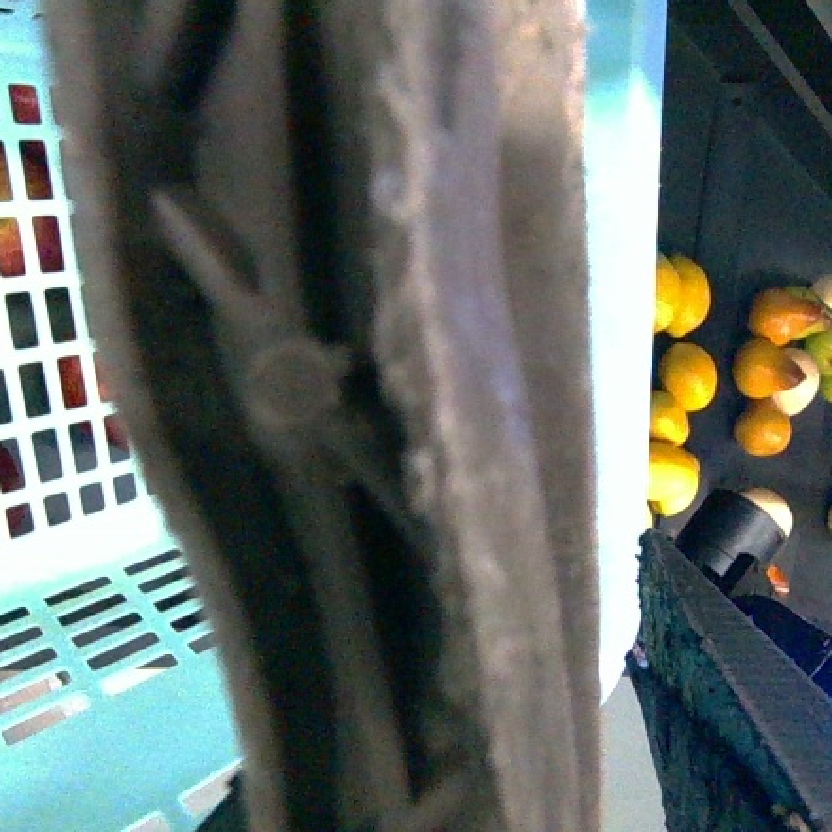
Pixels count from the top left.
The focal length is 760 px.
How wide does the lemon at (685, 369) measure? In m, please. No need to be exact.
0.07

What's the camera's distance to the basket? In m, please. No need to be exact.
0.25

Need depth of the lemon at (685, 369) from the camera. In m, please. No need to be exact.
0.85

